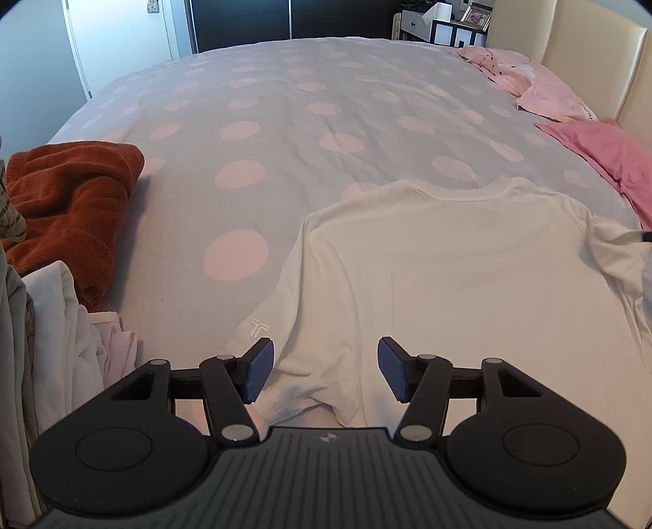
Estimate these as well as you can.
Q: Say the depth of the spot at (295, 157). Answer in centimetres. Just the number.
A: 44.0
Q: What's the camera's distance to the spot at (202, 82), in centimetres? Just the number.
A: 70.6
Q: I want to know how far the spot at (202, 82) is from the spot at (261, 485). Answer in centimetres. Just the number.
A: 95.3
